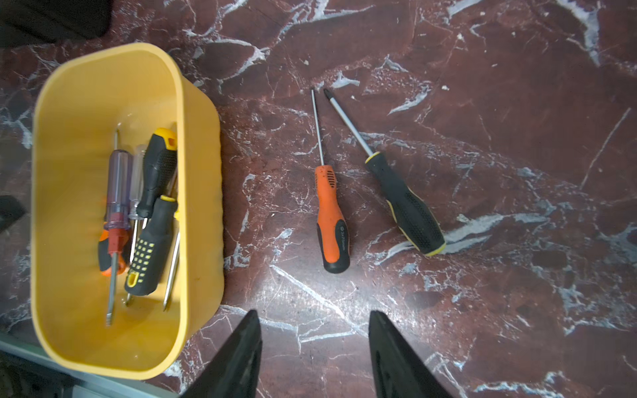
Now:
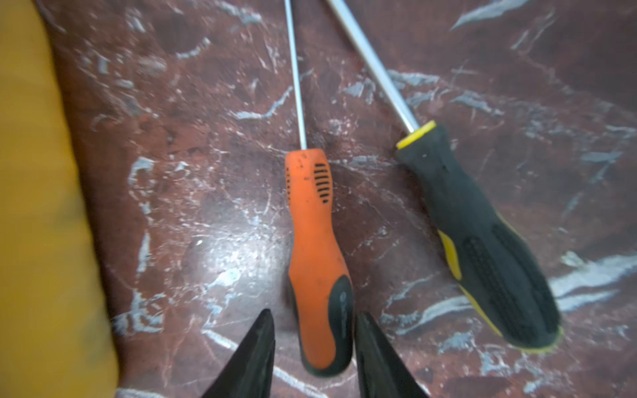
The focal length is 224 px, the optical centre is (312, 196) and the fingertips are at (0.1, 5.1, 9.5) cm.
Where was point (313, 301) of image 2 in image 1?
[327, 227]
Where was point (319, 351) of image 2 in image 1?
[329, 253]
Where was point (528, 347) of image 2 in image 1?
[429, 250]
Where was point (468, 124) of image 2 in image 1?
[399, 153]
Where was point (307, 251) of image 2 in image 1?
[324, 208]
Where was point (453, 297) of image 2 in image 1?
[403, 241]
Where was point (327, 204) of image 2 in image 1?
[333, 188]
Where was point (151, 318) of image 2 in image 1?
[243, 258]
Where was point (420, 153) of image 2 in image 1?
[372, 164]
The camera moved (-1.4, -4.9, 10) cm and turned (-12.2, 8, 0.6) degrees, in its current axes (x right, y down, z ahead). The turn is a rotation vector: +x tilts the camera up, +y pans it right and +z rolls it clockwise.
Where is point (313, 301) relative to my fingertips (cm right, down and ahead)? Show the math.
Match in image 1: (327, 227)
Lens distortion: small
Corrected for the turn = (327, 227) rotated by (12.2, -8, -0.6) degrees = (296, 179)
Disparity in y = 179 − 301 = -122 px
Pixels from centre = 179 − 196 = -17 px
Depth = (focal length × move down − pixels from centre × move ahead) ÷ disparity = (224 × (-4.9) − (-17) × 10) ÷ (-122) = (-1097.6 − (-170)) ÷ (-122) = -927.6 ÷ (-122) = 7.6 cm
Right of the camera ≈ 0.0 cm
Down from the camera ≈ 3.3 cm
From the fingertips = (right, down, depth) − fingertips = (0.0, 3.3, 7.6) − (0.1, 5.1, 9.5) = (-0.1, -1.8, -1.9) cm
Between the fingers? no
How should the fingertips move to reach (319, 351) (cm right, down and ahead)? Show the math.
Match in image 1: (329, 253)
Lens distortion: small
Corrected for the turn = (329, 253) rotated by (12.2, -8, -0.6) degrees = (298, 204)
Disparity in y = 204 − 351 = -147 px
Pixels from centre = 204 − 196 = 8 px
Depth = (focal length × move down − pixels from centre × move ahead) ÷ disparity = (224 × (-4.9) − 8 × 10) ÷ (-147) = (-1097.6 − 80) ÷ (-147) = -1177.6 ÷ (-147) = 8.0 cm
Right of the camera ≈ 0.3 cm
Down from the camera ≈ 5.2 cm
From the fingertips = (right, down, depth) − fingertips = (0.3, 5.2, 8.0) − (0.1, 5.1, 9.5) = (0.2, 0.1, -1.5) cm
Between the fingers? yes
